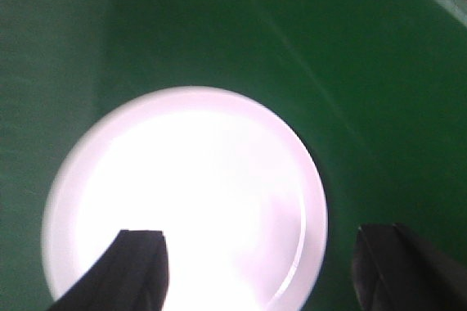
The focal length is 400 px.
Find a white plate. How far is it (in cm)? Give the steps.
Position in the image: (195, 163)
Opposite edges: (75, 148), (307, 296)
Size in the image = √((307 − 75)² + (296 − 148)²) = 275 px
Real size ≈ 19.9 cm
Depth = focal length × real size ÷ size in the image = 400 × 19.9 ÷ 275 = 28.9 cm
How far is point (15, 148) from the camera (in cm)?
31.6
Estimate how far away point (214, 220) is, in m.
0.29
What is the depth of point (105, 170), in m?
0.29
